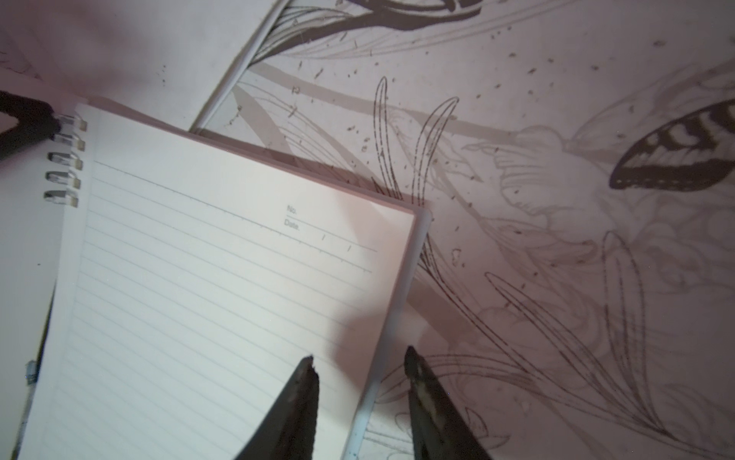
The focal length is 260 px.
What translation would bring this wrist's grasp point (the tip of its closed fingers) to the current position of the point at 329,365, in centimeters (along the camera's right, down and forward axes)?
(-1.4, 0.5, 1.5)

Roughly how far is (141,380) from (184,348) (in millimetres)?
34

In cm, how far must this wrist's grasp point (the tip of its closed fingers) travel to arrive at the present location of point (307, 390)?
2.4

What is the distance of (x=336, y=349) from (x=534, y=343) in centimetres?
7.6

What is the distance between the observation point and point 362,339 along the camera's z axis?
10.6cm

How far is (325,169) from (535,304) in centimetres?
9.7

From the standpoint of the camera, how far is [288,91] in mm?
121

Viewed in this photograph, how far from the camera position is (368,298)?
4.11 inches

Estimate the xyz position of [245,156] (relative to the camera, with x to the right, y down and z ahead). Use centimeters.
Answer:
(-5.2, -2.9, 11.7)

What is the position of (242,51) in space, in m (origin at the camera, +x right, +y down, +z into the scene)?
(-0.055, -0.076, 0.120)

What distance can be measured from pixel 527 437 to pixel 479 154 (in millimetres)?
99

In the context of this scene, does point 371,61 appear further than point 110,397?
No

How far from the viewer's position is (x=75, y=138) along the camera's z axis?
14.2cm

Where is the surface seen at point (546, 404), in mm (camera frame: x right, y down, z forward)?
(67, 60, 93)

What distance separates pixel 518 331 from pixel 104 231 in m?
0.202

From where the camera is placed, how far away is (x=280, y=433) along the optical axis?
0.205 feet

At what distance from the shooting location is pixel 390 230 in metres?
0.101

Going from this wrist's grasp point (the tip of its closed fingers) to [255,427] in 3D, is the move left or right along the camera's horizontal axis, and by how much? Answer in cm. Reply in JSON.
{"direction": "left", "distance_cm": 4.9}

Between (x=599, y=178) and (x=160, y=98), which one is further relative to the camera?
(x=160, y=98)

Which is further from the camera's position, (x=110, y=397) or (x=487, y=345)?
(x=110, y=397)

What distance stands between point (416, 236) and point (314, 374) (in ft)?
0.199

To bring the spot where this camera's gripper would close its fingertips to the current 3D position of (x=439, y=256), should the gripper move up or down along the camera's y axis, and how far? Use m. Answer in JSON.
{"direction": "up", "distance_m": 0.039}

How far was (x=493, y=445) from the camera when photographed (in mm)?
97

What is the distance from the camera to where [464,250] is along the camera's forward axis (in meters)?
0.101

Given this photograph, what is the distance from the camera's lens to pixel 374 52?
4.39 inches
